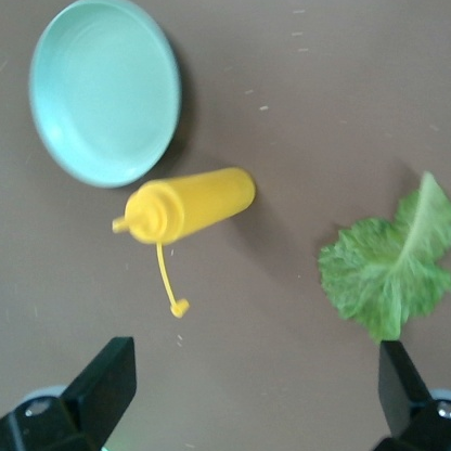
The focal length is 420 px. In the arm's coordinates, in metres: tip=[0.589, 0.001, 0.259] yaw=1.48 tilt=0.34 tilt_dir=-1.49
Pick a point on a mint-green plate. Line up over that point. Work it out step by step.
Mint-green plate: at (104, 67)
Where the gripper would land: (363, 214)
Gap right in the picture ≈ -0.294 m
Gap up in the picture ≈ 0.151 m
Picture right, in the arm's axes = (cos(yaw), sin(yaw)) = (cos(1.48), sin(1.48)) = (0.091, 0.996)
Picture up, in the arm's axes = (-sin(yaw), cos(yaw)) = (-0.996, 0.091)
Move = gap right × picture right + gap up × picture up = -0.294 × (0.091, 0.996) + 0.151 × (-0.996, 0.091) = (-0.177, -0.279) m
New position = tip + move = (0.589, 0.001) + (-0.177, -0.279) = (0.412, -0.278) m
Distance to move = √((-0.177)² + (-0.279)²) = 0.330 m
Lined up before the move (within 0.02 m)? 0.330 ≥ 0.02, so no
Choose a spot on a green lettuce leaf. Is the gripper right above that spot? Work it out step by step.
Green lettuce leaf: at (384, 279)
Where the gripper would land: (363, 214)
Gap right in the picture ≈ 0.023 m
Gap up in the picture ≈ -0.056 m
Picture right, in the arm's axes = (cos(yaw), sin(yaw)) = (cos(1.48), sin(1.48)) = (0.091, 0.996)
Picture up, in the arm's axes = (-sin(yaw), cos(yaw)) = (-0.996, 0.091)
Move = gap right × picture right + gap up × picture up = 0.023 × (0.091, 0.996) + (-0.056) × (-0.996, 0.091) = (0.058, 0.018) m
New position = tip + move = (0.589, 0.001) + (0.058, 0.018) = (0.647, 0.019) m
Distance to move = √(0.058² + 0.018²) = 0.061 m
Lined up (within 0.02 m)? 0.061 ≥ 0.02, so no
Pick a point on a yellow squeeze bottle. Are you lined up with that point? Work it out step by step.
Yellow squeeze bottle: at (167, 210)
Where the gripper would land: (363, 214)
Gap right in the picture ≈ -0.122 m
Gap up in the picture ≈ 0.025 m
Picture right, in the arm's axes = (cos(yaw), sin(yaw)) = (cos(1.48), sin(1.48)) = (0.091, 0.996)
Picture up, in the arm's axes = (-sin(yaw), cos(yaw)) = (-0.996, 0.091)
Move = gap right × picture right + gap up × picture up = -0.122 × (0.091, 0.996) + 0.025 × (-0.996, 0.091) = (-0.036, -0.119) m
New position = tip + move = (0.589, 0.001) + (-0.036, -0.119) = (0.553, -0.118) m
Distance to move = √((-0.036)² + (-0.119)²) = 0.124 m
Lined up (within 0.02 m)? 0.124 ≥ 0.02, so no
